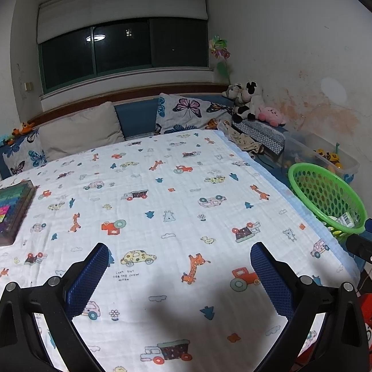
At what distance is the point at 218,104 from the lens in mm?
1294

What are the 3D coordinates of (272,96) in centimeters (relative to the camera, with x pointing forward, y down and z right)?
(116.2, -72.9, 69.3)

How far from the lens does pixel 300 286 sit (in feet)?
0.177

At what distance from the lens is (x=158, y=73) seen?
1662 millimetres

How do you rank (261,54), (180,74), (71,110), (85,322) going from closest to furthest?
(85,322) → (261,54) → (71,110) → (180,74)

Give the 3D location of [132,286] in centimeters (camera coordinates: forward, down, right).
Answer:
(19.5, 12.9, -6.9)

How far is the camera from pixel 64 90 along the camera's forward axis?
4.520ft

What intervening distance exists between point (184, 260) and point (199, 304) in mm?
69

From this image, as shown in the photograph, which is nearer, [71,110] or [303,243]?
[303,243]

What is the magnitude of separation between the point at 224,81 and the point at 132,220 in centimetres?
195.9

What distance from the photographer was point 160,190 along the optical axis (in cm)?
35.8

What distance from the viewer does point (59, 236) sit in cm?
25.5

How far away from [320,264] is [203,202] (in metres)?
0.244

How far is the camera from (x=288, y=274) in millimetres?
64

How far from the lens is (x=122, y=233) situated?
26.6 cm

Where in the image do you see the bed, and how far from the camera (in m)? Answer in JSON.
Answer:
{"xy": [208, 183], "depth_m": 0.377}

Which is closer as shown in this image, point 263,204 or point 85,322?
point 85,322

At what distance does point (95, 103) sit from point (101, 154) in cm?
111.4
